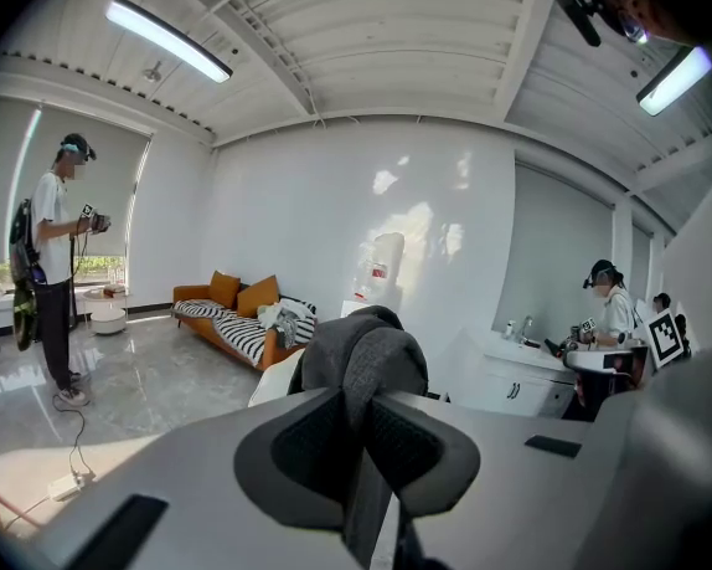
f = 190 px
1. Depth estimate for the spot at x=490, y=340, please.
1.22m
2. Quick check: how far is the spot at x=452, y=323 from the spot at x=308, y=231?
1.61m
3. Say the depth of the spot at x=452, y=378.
1.47m
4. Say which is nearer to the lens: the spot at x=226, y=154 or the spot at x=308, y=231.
the spot at x=308, y=231
